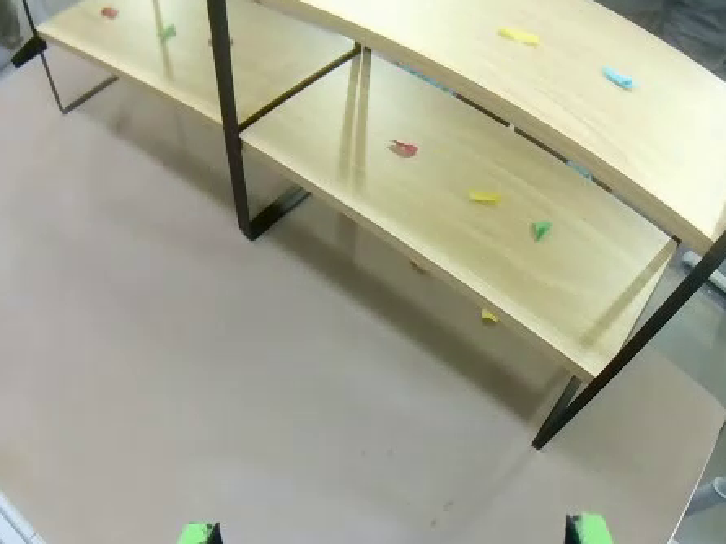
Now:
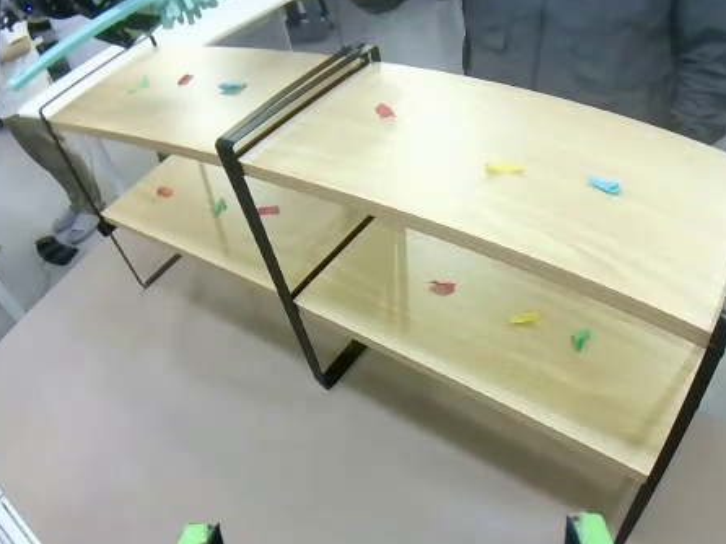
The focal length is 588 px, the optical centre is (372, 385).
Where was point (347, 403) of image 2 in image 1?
[272, 259]
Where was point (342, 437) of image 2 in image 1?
[261, 293]
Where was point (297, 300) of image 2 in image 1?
[242, 135]
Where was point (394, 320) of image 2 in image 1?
[348, 173]
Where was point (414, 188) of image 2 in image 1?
[422, 30]
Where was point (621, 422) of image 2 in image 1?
[573, 320]
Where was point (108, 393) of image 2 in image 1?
[9, 221]
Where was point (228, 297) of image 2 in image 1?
[154, 133]
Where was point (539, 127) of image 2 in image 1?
[554, 9]
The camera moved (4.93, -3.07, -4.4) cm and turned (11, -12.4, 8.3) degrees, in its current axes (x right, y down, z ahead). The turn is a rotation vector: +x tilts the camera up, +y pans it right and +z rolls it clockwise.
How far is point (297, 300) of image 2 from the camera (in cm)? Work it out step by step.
Match in image 1: (242, 135)
Lens distortion: too large to triangulate
Estimated depth ≈ 61.7 cm
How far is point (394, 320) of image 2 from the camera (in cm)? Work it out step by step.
Match in image 1: (348, 173)
Lens distortion: too large to triangulate
Estimated depth ≈ 57.7 cm
